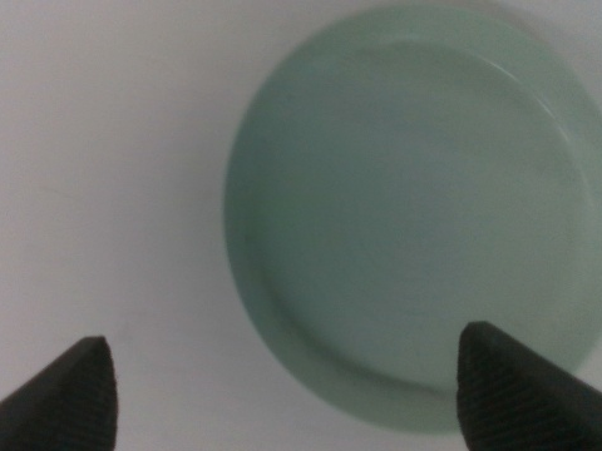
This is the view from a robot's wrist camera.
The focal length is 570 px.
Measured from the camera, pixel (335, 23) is 24.8 cm away.
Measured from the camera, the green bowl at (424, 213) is 26.6 cm away.
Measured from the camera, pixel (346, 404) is 24.8 cm away.
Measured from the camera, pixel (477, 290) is 26.7 cm away.
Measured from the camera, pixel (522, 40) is 26.7 cm away.
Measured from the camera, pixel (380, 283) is 26.0 cm away.
